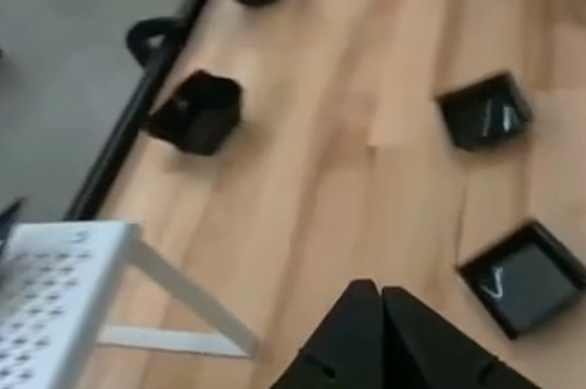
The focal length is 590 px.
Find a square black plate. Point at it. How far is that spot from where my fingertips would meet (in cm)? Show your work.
Where the fingertips would meet: at (387, 310), depth ≈ 11.0 cm
Square black plate: at (528, 280), depth ≈ 36.4 cm
Ahead = object depth - fingertip depth = 36.4 - 11.0 = 25.4 cm
Right of the fingertips ≈ 11.1 cm
Down from the fingertips ≈ 2.7 cm
Total distance = √(ahead² + right² + down²) = √(25.4² + 11.1² + 2.7²) = 27.9 cm
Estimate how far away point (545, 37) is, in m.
0.487
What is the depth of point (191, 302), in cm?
35.6
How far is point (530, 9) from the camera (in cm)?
51.2
